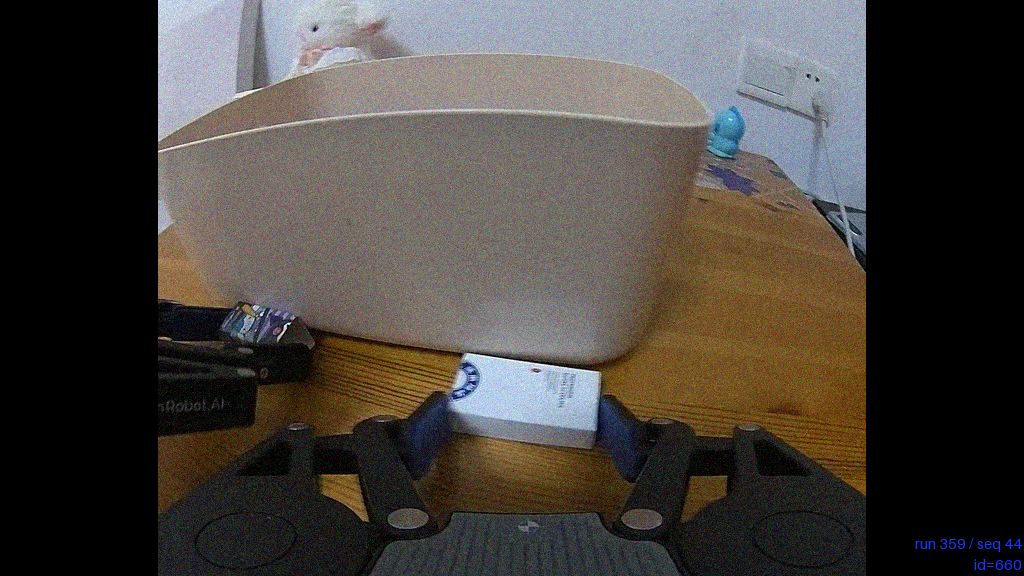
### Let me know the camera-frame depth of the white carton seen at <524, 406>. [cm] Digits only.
14

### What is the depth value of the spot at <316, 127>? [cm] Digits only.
11

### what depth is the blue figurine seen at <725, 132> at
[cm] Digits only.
44

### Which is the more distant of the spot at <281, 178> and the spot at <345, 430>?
spot at <345, 430>

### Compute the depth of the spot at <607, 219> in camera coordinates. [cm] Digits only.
12

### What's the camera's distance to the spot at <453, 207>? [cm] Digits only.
12

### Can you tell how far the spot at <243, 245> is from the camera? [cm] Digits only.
15

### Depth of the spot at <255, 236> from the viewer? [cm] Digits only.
14

